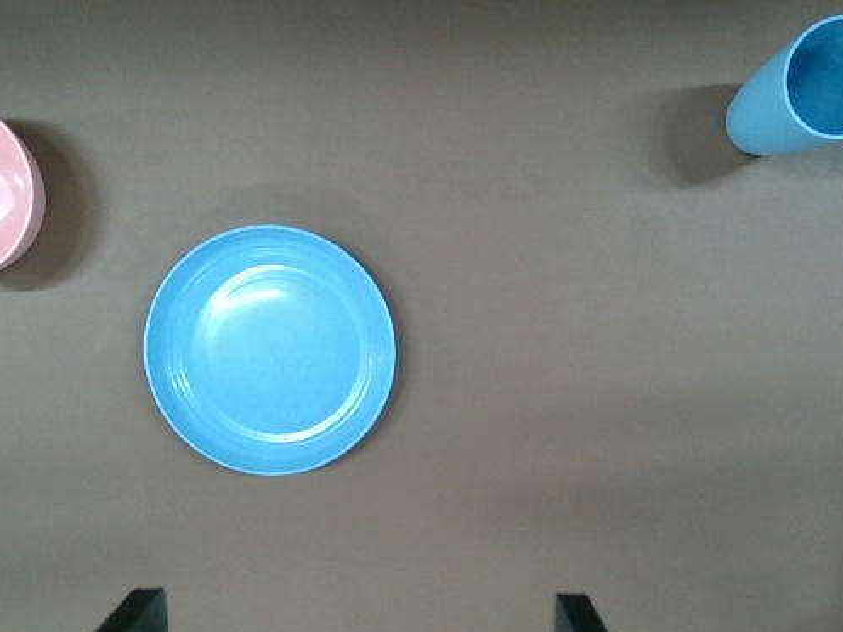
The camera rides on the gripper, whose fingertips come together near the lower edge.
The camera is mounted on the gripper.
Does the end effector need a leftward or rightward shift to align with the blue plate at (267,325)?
left
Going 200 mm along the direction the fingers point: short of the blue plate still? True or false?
True.
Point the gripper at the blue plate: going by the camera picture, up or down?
up
